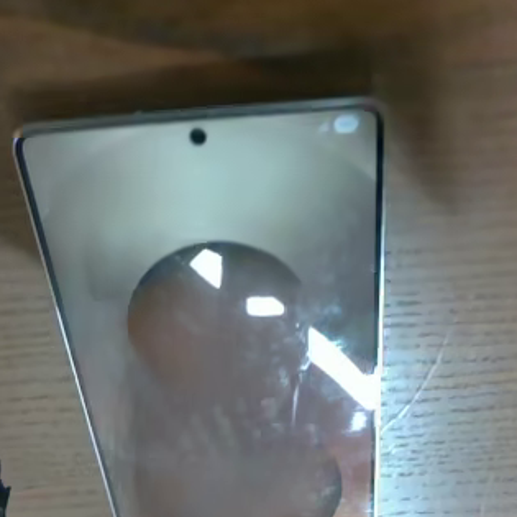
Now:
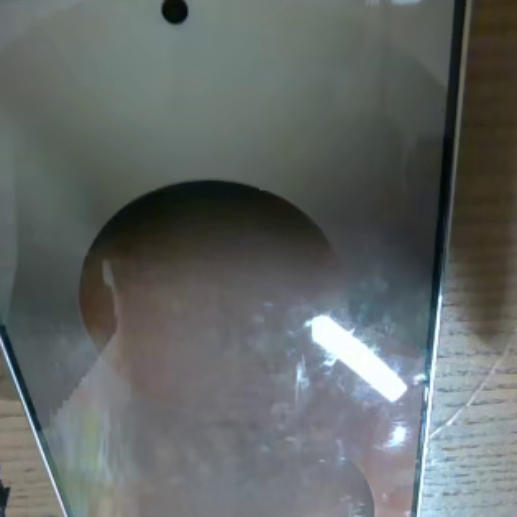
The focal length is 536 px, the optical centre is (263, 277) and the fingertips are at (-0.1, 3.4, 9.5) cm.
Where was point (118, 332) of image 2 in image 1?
[154, 347]
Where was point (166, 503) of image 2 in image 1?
[185, 477]
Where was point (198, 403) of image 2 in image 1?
[208, 398]
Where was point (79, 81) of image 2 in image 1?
[135, 183]
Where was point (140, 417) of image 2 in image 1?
[165, 409]
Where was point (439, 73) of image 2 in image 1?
[369, 171]
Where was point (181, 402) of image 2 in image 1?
[196, 397]
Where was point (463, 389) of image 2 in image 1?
[408, 390]
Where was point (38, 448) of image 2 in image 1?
[91, 438]
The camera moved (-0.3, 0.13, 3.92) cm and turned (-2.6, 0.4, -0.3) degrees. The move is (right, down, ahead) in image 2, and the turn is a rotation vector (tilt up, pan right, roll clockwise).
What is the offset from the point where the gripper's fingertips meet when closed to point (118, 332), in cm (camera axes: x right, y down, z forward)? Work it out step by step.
Match in image 1: (154, 347)
Lens distortion: small
Corrected for the turn = (154, 347) rotated by (2.6, -0.4, 0.3) degrees = (150, 322)
Shift in x = 150 − 118 = 32 px
Pixels from centre = 150 − 263 = -113 px
Depth = (focal length × move right − pixels from centre × move ahead) ÷ shift = (536 × (-0.3) − (-113) × 3.92) ÷ 32 = (-160.8 − (-442.96)) ÷ 32 = 282.16 ÷ 32 = 8.8 cm
Right of the camera = (x − centre x) × depth ÷ focal length = (118 − 263) × 8.8 ÷ 536 = -2.4 cm
Down from the camera = (y − centre y) × depth ÷ focal length = (332 − 277) × 8.8 ÷ 536 = 0.9 cm
Offset = (right, down, depth) − fingertips = (-2.4, 0.9, 8.8) − (-0.1, 3.4, 9.5) = (-2.3, -2.5, -0.7) cm
Would the fingertips close on that exact spot? no
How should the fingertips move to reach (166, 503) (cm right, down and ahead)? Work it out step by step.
Match in image 1: (185, 477)
Lens distortion: small
Corrected for the turn = (185, 477) rotated by (2.6, -0.4, 0.3) degrees = (181, 450)
Shift in y = 450 − 503 = -53 px
Pixels from centre = 450 − 277 = 173 px
Depth = (focal length × move down − pixels from centre × move ahead) ÷ shift = (536 × 0.13 − 173 × 3.92) ÷ (-53) = (69.68 − 678.16) ÷ (-53) = -608.48 ÷ (-53) = 11.5 cm
Right of the camera = (x − centre x) × depth ÷ focal length = (166 − 263) × 11.5 ÷ 536 = -2.1 cm
Down from the camera = (y − centre y) × depth ÷ focal length = (503 − 277) × 11.5 ÷ 536 = 4.8 cm
Offset = (right, down, depth) − fingertips = (-2.1, 4.8, 11.5) − (-0.1, 3.4, 9.5) = (-2.0, 1.4, 2.0) cm
Would the fingertips close on that exact spot? no
